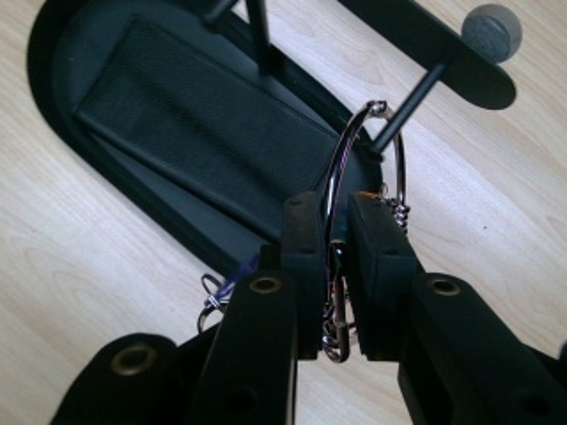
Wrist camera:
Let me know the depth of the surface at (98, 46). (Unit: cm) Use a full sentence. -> The surface at (98, 46) sits 31.9 cm from the camera.
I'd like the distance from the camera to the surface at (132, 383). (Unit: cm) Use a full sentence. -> Seen from the camera, the surface at (132, 383) lies at a depth of 5.3 cm.
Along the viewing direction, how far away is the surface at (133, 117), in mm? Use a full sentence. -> From where the picture was taken, the surface at (133, 117) is about 308 mm away.
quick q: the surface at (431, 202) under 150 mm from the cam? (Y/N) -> N
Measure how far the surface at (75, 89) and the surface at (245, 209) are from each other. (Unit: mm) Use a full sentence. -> A string stretched from the surface at (75, 89) to the surface at (245, 209) would measure 170 mm.
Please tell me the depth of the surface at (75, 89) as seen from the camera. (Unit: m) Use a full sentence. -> In camera coordinates, the surface at (75, 89) has a depth of 0.317 m.
